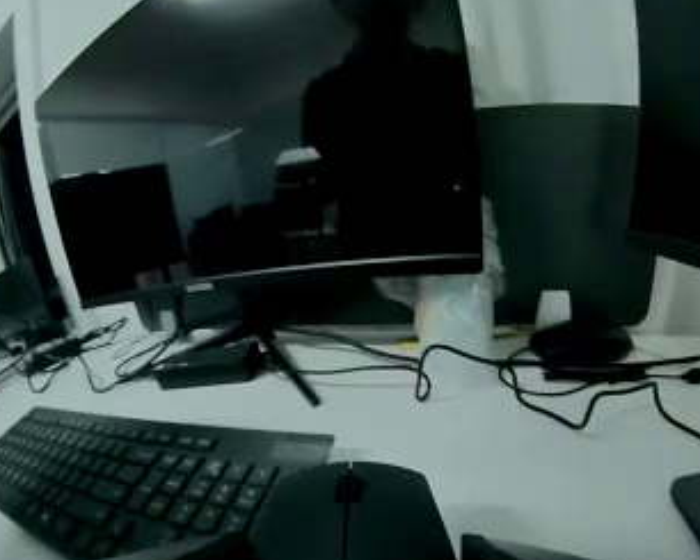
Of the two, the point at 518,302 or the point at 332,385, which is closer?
the point at 332,385

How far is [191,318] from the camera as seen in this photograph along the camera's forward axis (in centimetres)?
56.3

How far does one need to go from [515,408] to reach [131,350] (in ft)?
2.000

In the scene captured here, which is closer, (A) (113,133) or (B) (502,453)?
(B) (502,453)

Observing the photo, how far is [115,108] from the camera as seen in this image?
37.9 cm

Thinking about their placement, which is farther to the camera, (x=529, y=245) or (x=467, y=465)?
(x=529, y=245)

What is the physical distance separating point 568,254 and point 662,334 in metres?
0.172

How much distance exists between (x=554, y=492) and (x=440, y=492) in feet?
0.234

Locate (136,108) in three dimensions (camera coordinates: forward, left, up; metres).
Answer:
(0.367, 0.245, 0.213)

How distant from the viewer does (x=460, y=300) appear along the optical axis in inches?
11.89

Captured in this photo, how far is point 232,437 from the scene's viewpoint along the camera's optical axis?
0.222 meters

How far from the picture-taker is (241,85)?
0.316m

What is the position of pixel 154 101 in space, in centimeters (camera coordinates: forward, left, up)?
(35.6, 21.4, 21.0)

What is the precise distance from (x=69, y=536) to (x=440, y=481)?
0.820 feet

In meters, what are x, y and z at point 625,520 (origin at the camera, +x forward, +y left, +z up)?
(0.130, -0.157, -0.123)

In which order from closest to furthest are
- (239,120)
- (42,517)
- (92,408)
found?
(42,517) < (239,120) < (92,408)

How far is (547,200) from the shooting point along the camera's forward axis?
337 mm

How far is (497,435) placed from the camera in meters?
0.222

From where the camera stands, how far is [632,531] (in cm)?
12.2

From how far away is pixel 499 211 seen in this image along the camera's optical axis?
358 millimetres

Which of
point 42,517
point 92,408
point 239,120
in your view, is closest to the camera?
point 42,517

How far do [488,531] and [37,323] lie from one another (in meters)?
1.167

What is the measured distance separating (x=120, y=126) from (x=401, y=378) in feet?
1.463
